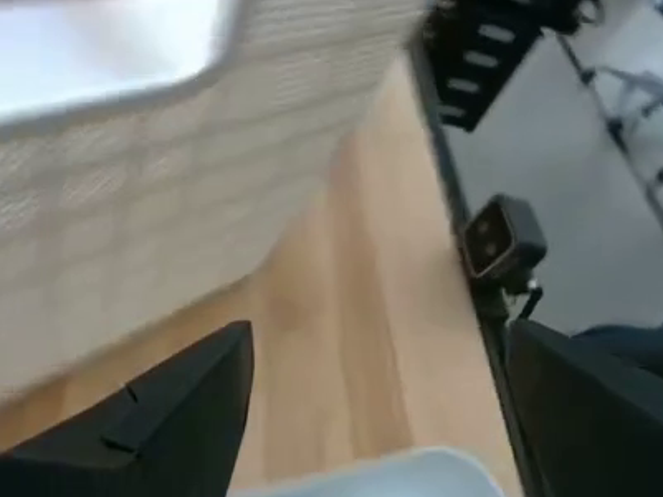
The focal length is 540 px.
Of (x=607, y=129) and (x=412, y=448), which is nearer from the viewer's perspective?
(x=412, y=448)

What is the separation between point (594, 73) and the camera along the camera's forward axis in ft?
8.896

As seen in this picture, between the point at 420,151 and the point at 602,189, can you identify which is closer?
the point at 420,151

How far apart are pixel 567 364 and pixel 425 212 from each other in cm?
31.1

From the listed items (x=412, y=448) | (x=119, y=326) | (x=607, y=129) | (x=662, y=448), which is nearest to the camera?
(x=662, y=448)

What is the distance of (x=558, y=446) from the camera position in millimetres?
87

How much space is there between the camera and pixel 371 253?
0.347 metres

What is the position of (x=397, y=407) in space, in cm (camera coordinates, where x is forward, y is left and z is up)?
(28.6, -3.5, -8.5)

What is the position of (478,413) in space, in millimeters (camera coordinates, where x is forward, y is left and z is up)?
(302, -83, -93)

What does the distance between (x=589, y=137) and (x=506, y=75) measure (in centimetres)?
182.0

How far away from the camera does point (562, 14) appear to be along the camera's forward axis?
0.682 m

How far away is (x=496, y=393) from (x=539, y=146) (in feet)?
6.572

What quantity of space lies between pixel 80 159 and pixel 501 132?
2.114 meters

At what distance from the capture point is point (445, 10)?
662mm

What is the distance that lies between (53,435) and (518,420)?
294 millimetres

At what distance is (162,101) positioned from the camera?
119mm

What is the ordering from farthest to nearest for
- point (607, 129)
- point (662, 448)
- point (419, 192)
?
point (607, 129), point (419, 192), point (662, 448)

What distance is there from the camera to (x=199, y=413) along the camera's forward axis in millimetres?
76

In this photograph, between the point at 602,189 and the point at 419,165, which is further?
the point at 602,189

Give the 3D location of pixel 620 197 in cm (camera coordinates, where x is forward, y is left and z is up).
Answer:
(210.3, -114.7, 20.3)

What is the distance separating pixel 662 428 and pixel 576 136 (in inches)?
97.59

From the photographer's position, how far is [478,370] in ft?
1.049

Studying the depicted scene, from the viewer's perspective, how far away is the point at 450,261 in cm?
36.8
